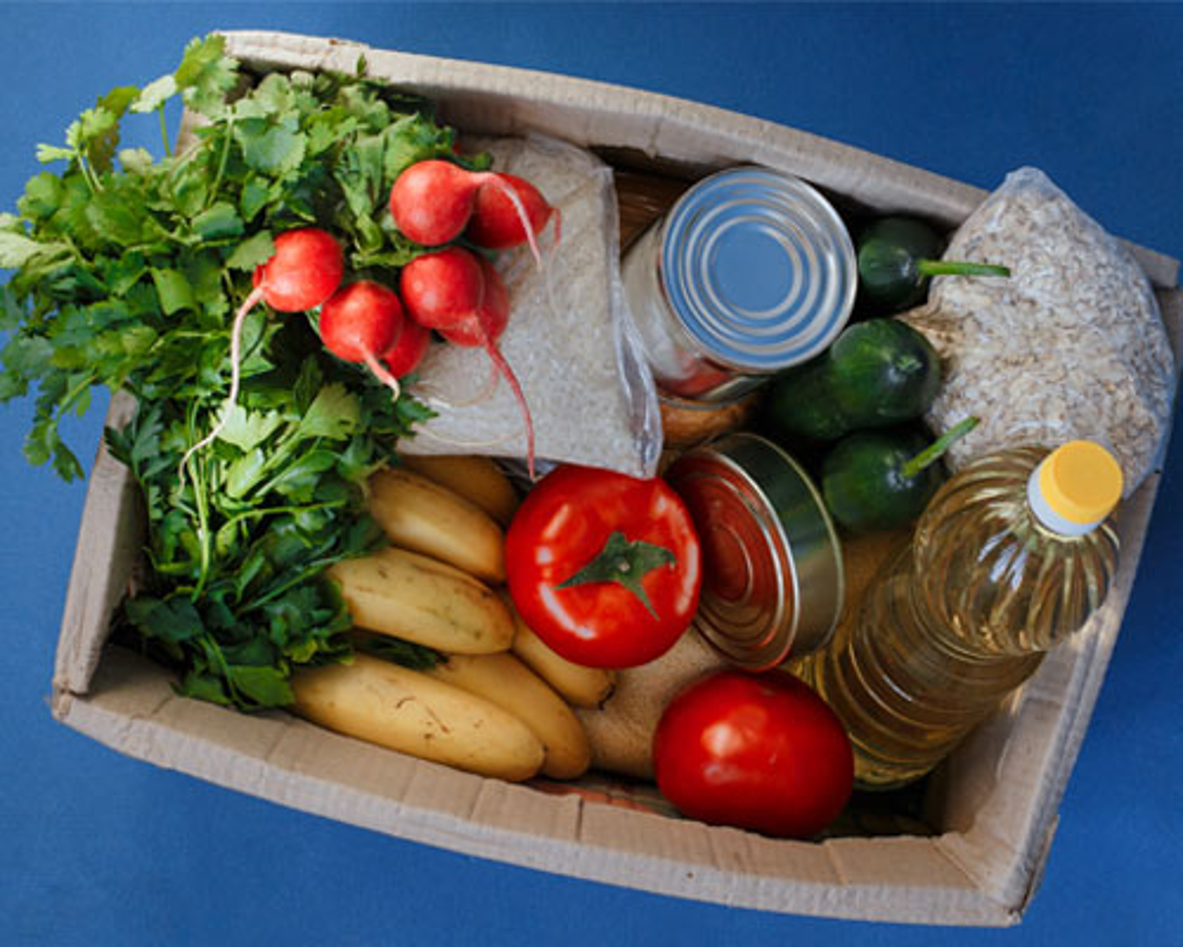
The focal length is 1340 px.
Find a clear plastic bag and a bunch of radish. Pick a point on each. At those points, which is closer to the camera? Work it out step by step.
Clear plastic bag: pixel (552, 337), depth ≈ 55.2 cm
Bunch of radish: pixel (424, 282), depth ≈ 49.4 cm
Depths: 49.4 < 55.2
Closer to the camera: bunch of radish
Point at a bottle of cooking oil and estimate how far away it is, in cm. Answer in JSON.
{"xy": [971, 604], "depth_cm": 54.1}
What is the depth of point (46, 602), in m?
0.672
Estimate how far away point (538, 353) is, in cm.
55.0
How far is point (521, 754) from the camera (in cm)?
57.5
